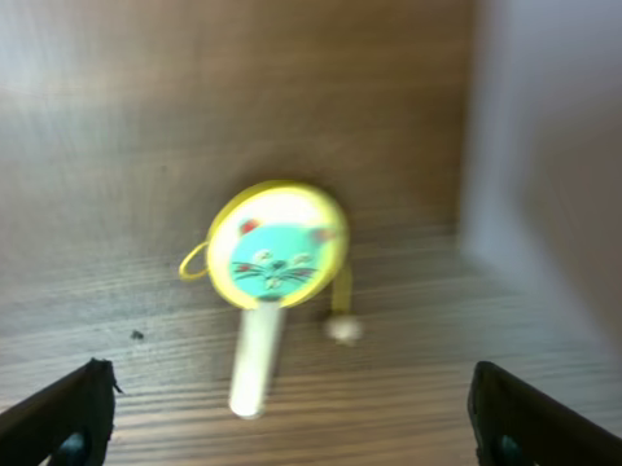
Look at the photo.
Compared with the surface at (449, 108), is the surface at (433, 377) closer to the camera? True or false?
false
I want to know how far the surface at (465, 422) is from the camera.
210 millimetres
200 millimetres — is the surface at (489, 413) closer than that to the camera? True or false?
true
